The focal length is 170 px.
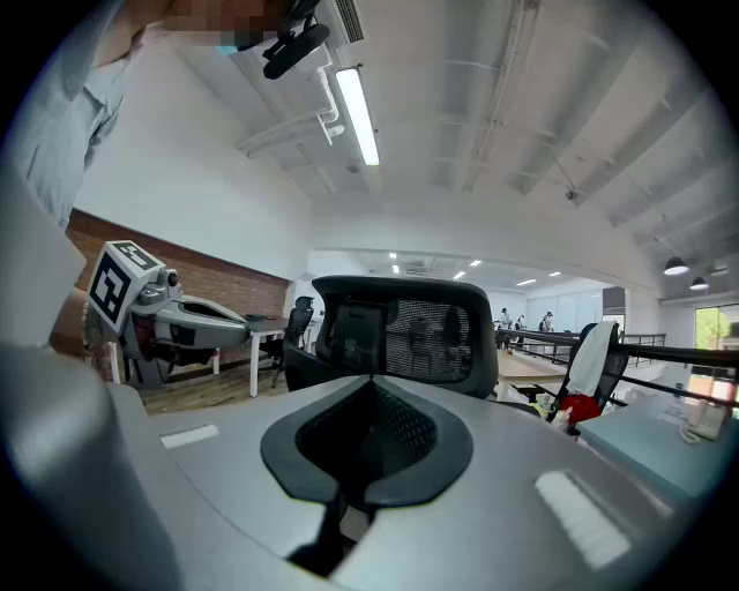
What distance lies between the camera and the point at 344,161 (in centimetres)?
248.2

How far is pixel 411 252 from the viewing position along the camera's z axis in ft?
10.76

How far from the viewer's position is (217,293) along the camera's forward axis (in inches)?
78.07

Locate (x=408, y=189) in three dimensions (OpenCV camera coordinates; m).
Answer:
(0.753, -2.042, 3.180)

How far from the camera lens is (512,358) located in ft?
4.91

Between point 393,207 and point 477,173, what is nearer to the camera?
point 477,173

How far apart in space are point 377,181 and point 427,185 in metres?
0.99

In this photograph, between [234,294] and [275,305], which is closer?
[234,294]

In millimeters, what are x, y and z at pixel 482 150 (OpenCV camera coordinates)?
(1671, -2115, 1925)

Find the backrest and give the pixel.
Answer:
(403, 330)

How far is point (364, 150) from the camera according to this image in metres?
1.79

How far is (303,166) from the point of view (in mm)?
2633

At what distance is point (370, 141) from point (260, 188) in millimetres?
1925

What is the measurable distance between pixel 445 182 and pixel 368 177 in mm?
1448

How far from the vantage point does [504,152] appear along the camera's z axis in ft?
6.31

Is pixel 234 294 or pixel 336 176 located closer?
pixel 234 294

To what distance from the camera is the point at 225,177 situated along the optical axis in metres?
1.74

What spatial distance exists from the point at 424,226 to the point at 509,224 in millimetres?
1743
